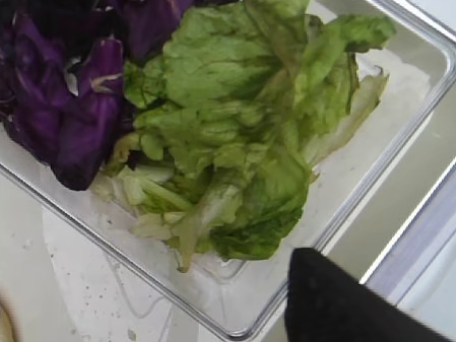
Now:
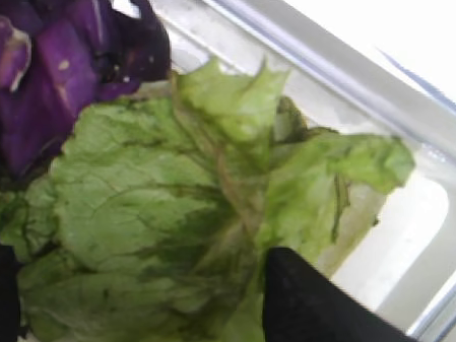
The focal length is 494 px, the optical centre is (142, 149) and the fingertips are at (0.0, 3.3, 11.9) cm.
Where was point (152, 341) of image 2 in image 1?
[225, 146]
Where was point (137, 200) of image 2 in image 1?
[217, 69]
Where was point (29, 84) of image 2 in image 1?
[150, 0]
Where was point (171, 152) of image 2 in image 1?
[241, 39]
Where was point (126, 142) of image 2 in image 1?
[212, 32]
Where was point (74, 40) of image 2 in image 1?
out of view
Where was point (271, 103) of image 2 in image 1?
out of view
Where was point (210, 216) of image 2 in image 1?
[265, 73]
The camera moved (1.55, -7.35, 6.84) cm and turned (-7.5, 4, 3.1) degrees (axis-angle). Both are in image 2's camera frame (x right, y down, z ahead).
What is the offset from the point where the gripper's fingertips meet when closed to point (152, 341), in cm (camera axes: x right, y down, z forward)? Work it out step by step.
Same point in image 1: (225, 146)
Lens distortion: small
With the camera's turn undone = (225, 146) rotated by (7.5, -4, -3.1) degrees = (188, 78)
Parallax in y = 78 - 341 = -263 px
Pixels from centre = 78 - 149 = -71 px
Depth = (focal length * move down - pixels from centre * move ahead) / parallax = (494 * (-7.35) - (-71) * 6.84) / (-263) = (-3630.9 - (-485.64)) / (-263) = -3145.26 / (-263) = 12.0 cm
Right of the camera = (x - centre x) * depth / focal length = (152 - 142) * 12.0 / 494 = 0.2 cm
Down from the camera = (y - centre y) * depth / focal length = (341 - 149) * 12.0 / 494 = 4.7 cm
Offset = (right, down, depth) - fingertips = (0.2, 4.7, 12.0) - (0.0, 3.3, 11.9) = (0.2, 1.4, 0.1) cm
Would closing now pinch that exact spot? maybe
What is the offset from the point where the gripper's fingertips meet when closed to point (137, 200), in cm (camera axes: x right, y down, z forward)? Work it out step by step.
Same point in image 1: (217, 69)
Lens distortion: small
With the camera's turn undone = (217, 69) rotated by (7.5, -4, -3.1) degrees = (177, -1)
Parallax in y = -1 - 200 = -201 px
Pixels from centre = -1 - 149 = -150 px
Depth = (focal length * move down - pixels from centre * move ahead) / parallax = (494 * (-7.35) - (-150) * 6.84) / (-201) = (-3630.9 - (-1026)) / (-201) = -2604.9 / (-201) = 13.0 cm
Right of the camera = (x - centre x) * depth / focal length = (137 - 142) * 13.0 / 494 = -0.1 cm
Down from the camera = (y - centre y) * depth / focal length = (200 - 149) * 13.0 / 494 = 1.3 cm
Offset = (right, down, depth) - fingertips = (-0.1, 1.3, 13.0) - (0.0, 3.3, 11.9) = (-0.1, -2.0, 1.1) cm
Would closing now pinch that exact spot? no
